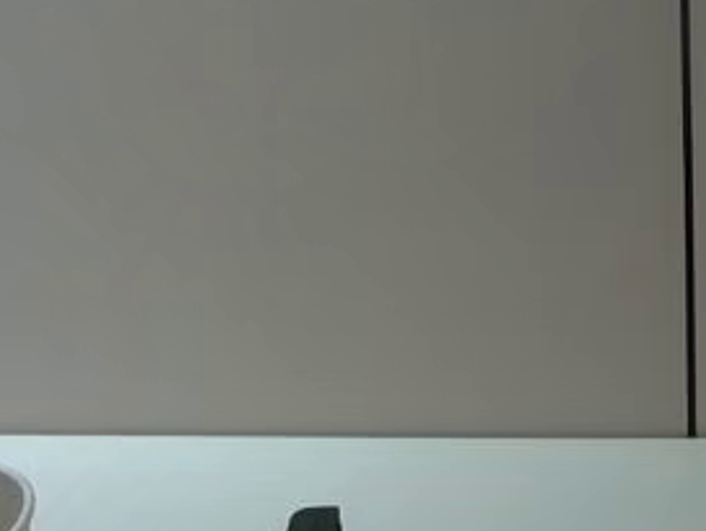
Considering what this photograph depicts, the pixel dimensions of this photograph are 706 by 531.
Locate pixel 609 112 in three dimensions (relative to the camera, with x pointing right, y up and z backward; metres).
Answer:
(0.118, 0.071, -0.455)

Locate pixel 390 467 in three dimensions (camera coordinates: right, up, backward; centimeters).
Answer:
(2.0, -10.2, -51.9)

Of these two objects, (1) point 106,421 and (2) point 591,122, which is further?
(1) point 106,421

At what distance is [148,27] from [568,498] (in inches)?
11.81

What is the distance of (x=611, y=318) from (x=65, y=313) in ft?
0.958

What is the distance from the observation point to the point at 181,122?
0.518 meters

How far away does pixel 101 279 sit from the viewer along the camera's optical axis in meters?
0.565

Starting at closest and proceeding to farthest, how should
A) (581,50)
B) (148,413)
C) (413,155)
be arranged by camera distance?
(581,50), (413,155), (148,413)

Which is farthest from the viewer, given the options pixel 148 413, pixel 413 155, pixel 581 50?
pixel 148 413

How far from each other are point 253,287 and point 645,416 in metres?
0.213

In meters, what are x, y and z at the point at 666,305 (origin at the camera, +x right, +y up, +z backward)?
(0.153, -0.020, -0.482)

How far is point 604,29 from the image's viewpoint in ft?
1.449

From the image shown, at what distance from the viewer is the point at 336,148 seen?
19.71 inches

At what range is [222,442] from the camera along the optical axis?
1.858 feet

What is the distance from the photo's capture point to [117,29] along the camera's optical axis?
20.05 inches

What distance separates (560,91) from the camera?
0.458 m

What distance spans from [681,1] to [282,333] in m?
0.264

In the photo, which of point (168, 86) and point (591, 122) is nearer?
point (591, 122)

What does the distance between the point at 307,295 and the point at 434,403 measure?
0.087 meters

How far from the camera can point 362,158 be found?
499mm

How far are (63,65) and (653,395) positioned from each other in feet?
1.102

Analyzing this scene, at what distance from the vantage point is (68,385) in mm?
596

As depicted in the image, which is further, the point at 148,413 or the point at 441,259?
the point at 148,413
